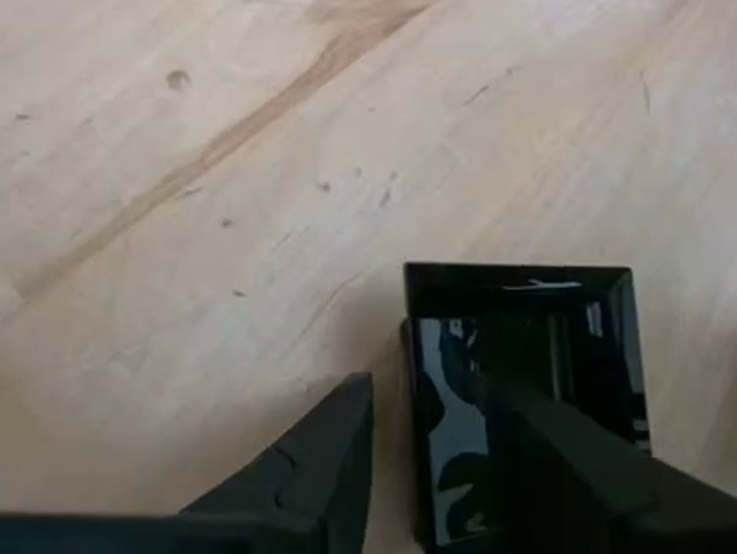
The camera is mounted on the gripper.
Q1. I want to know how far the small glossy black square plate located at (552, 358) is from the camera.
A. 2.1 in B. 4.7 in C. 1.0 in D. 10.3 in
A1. B. 4.7 in

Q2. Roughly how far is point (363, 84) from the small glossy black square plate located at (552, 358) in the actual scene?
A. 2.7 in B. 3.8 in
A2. A. 2.7 in

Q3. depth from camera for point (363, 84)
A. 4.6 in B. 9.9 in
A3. A. 4.6 in

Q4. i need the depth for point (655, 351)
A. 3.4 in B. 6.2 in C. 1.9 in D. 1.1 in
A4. B. 6.2 in

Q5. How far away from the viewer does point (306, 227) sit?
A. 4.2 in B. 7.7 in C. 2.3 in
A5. A. 4.2 in

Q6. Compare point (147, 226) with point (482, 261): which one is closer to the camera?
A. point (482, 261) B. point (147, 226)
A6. B. point (147, 226)

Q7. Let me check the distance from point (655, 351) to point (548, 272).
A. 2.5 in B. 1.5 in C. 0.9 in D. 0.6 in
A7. A. 2.5 in

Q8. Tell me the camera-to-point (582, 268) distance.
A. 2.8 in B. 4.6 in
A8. B. 4.6 in

